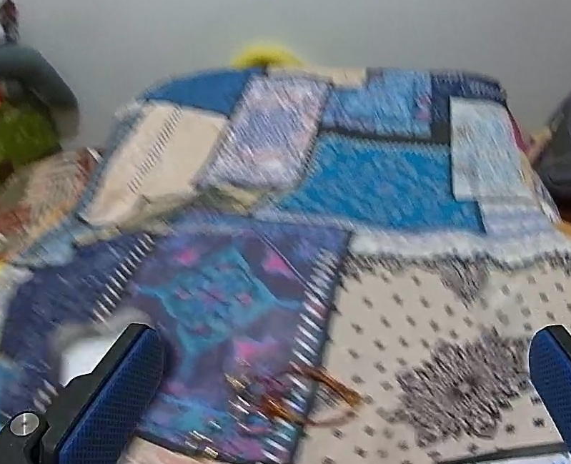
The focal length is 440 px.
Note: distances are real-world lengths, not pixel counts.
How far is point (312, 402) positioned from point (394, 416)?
2.39 inches

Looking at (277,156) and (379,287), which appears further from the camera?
(277,156)

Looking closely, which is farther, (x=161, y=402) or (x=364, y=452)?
(x=161, y=402)

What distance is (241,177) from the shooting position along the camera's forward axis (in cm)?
69.6

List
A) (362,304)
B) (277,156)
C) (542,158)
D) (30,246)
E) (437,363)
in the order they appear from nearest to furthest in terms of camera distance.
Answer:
(437,363), (362,304), (30,246), (277,156), (542,158)

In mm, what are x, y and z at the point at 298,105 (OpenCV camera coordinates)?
(21, -234, 797)

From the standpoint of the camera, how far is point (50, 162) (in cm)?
118.3

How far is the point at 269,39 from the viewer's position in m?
1.465

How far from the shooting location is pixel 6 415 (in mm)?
312

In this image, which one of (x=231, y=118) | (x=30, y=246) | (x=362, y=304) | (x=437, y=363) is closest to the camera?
(x=437, y=363)

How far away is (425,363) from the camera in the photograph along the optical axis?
305mm

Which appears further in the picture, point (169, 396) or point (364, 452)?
point (169, 396)

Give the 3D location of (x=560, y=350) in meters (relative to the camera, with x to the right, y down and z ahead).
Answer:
(0.068, 0.031, 0.093)

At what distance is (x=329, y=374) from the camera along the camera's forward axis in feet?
1.051

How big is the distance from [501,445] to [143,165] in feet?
2.235

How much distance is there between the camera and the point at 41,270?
509mm

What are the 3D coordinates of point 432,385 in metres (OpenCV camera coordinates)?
(0.100, 0.109, 0.283)

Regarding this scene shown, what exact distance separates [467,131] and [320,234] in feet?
1.368

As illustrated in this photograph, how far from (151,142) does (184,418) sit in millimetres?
571

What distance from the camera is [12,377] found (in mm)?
347

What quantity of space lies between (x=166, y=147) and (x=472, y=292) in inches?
23.29

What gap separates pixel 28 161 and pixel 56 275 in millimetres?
1467

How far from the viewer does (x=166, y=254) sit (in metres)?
0.441
